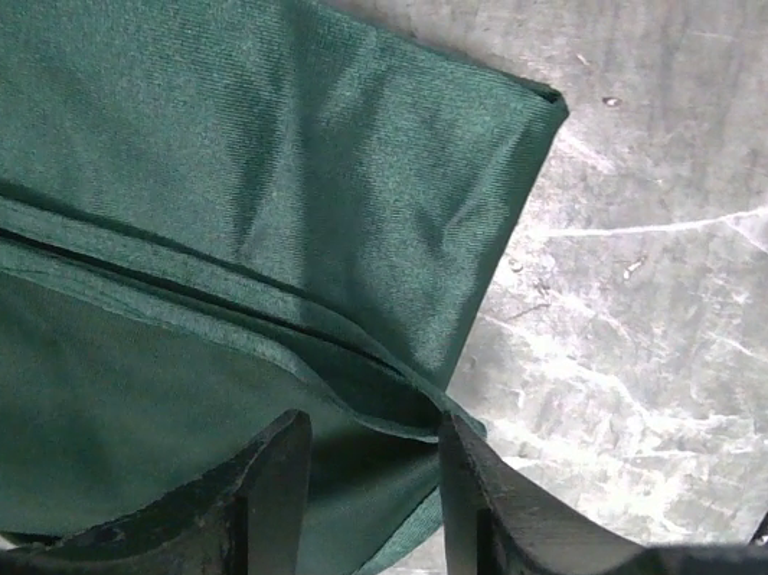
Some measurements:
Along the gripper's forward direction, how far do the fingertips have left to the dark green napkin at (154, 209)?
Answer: Approximately 31 mm.
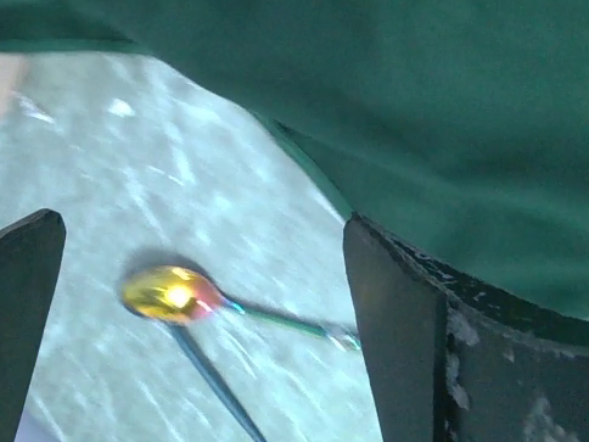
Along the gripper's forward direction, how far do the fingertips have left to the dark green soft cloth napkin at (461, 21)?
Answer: Approximately 143 mm.
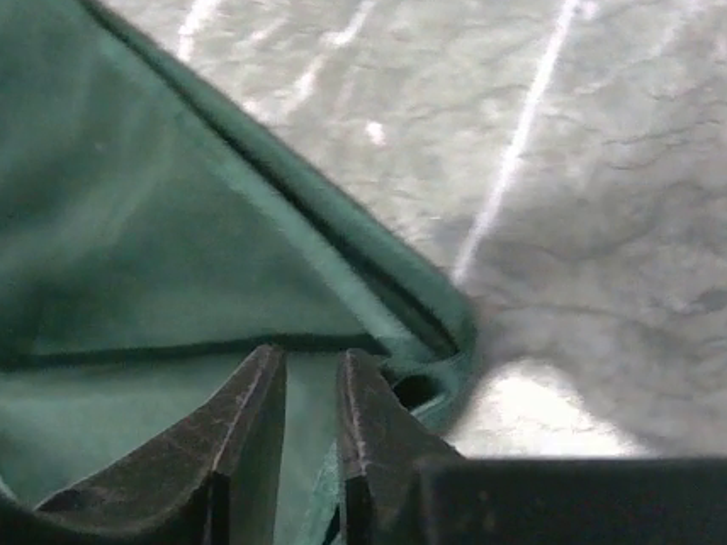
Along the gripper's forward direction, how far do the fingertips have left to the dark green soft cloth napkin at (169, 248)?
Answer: Approximately 69 mm.
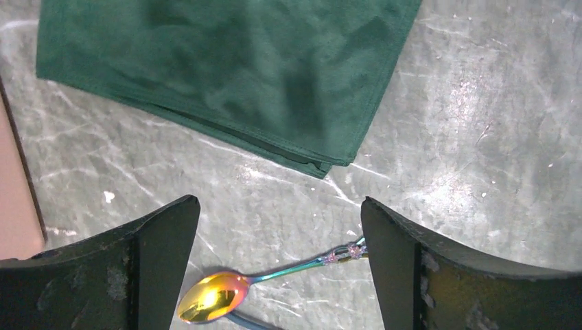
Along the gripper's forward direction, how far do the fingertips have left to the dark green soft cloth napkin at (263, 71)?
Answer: Approximately 105 mm.
